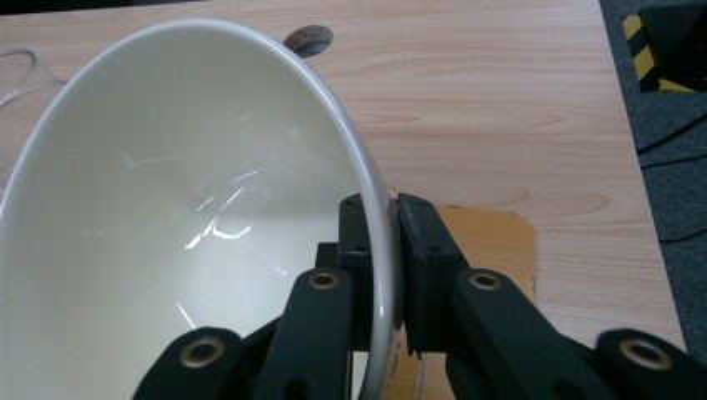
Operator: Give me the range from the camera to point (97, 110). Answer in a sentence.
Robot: Relative to the camera, point (97, 110) sits at a depth of 14.2cm.
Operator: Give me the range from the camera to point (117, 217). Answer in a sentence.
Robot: Relative to the camera, point (117, 217) sits at a depth of 17.0cm.
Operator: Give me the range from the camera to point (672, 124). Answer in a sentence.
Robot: Relative to the camera, point (672, 124) sits at a depth of 90.5cm.
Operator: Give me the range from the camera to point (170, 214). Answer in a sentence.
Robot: Relative to the camera, point (170, 214) sits at a depth of 18.0cm.
